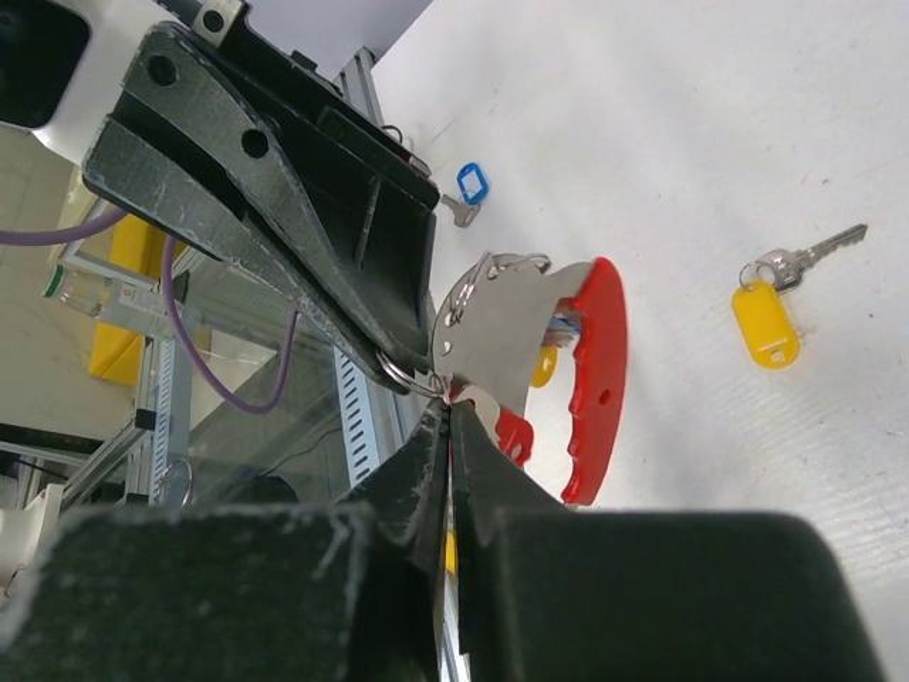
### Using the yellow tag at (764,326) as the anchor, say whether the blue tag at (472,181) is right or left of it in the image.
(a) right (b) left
(b) left

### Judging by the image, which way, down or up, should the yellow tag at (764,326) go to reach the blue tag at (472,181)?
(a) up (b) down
(a) up

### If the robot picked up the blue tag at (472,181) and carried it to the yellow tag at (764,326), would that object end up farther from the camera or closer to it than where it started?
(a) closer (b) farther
(a) closer

